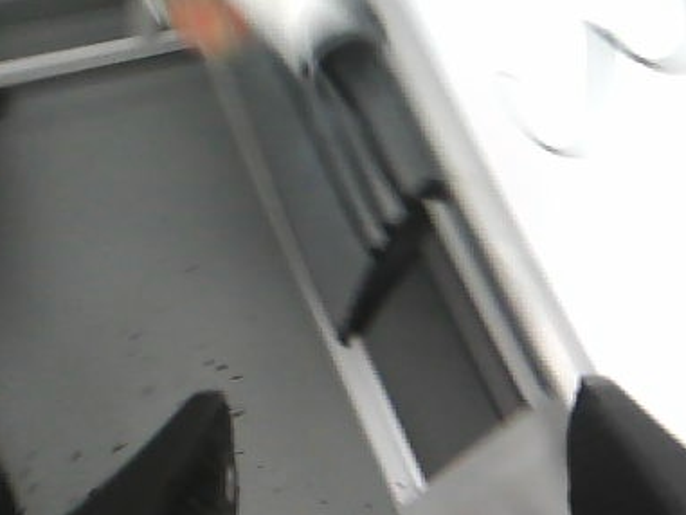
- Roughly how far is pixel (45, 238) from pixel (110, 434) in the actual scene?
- 0.277 meters.
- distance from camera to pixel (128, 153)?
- 1.261 meters.
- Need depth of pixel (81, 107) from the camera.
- 1.277 meters.
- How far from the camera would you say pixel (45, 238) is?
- 1.195 meters.
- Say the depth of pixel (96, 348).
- 1.147 meters.
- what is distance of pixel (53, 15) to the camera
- 1.265 meters.
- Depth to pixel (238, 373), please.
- 1.162 meters.
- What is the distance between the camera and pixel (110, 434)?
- 1.106 meters.
